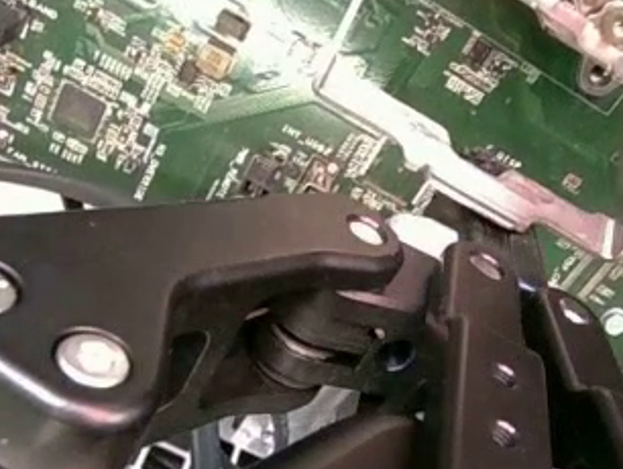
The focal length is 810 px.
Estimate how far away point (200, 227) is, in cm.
9.6
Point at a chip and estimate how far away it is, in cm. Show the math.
Position in the image: (76, 113)
Edges: (54, 100), (100, 123)
Size in pixels = sqrt((100 - 54)^2 + (123 - 100)^2) = 51 px
True size: about 1.2 cm
Depth = focal length * true size / size in pixels = 810 * 1.2 / 51 = 19.1 cm
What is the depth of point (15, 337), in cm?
6.8
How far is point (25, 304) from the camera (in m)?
0.071
